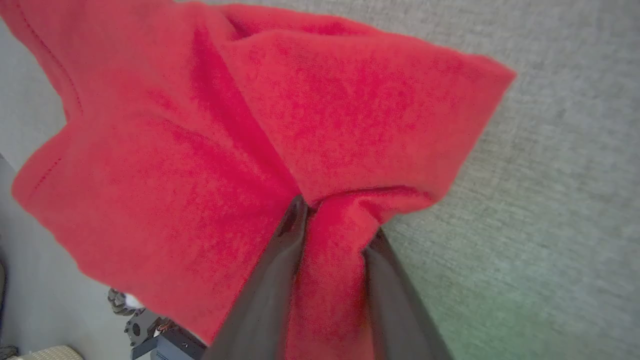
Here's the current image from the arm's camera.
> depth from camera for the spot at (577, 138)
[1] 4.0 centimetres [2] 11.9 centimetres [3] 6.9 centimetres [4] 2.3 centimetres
[3]
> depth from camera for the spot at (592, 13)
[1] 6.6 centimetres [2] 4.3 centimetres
[1]
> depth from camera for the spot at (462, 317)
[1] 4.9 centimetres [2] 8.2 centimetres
[2]
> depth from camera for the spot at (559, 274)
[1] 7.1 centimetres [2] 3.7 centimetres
[1]
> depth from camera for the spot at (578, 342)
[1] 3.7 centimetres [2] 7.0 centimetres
[2]
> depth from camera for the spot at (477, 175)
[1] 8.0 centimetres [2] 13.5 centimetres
[1]
